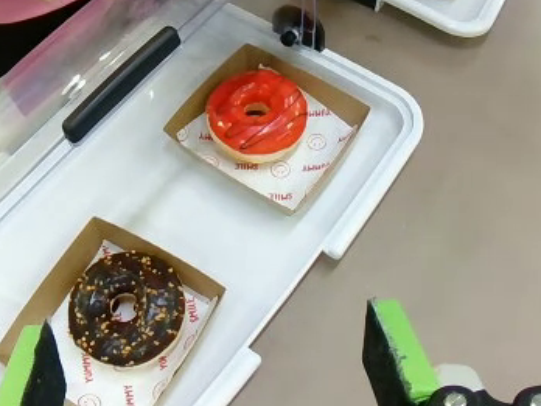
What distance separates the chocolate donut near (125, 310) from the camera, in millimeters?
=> 423 mm
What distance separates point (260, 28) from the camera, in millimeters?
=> 560 mm
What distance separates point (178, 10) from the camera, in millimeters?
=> 354 mm
